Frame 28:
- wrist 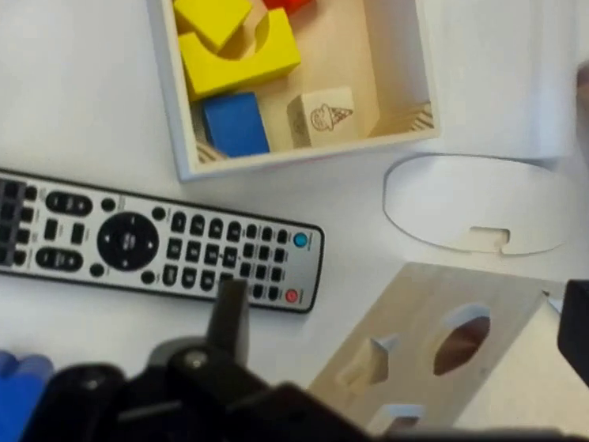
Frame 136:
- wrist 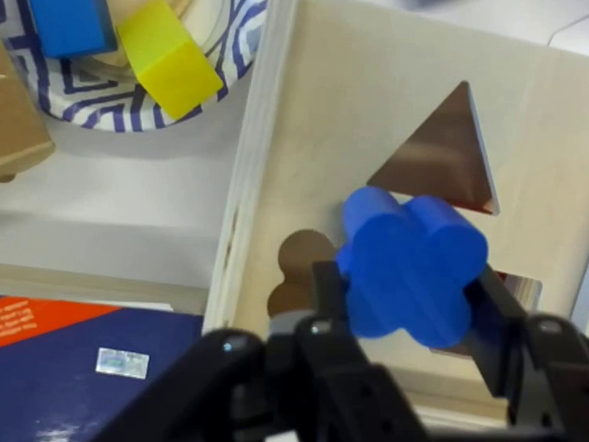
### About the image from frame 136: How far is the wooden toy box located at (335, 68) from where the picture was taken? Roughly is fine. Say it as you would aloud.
Nineteen centimetres.

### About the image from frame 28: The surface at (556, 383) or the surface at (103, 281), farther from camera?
The surface at (103, 281).

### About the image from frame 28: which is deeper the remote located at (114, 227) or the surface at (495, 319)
The remote located at (114, 227).

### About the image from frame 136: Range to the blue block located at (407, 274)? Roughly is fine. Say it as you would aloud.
Fifteen centimetres.

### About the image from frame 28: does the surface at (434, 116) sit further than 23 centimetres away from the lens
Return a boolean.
True

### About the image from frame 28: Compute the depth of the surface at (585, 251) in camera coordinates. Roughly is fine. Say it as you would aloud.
Forty centimetres.

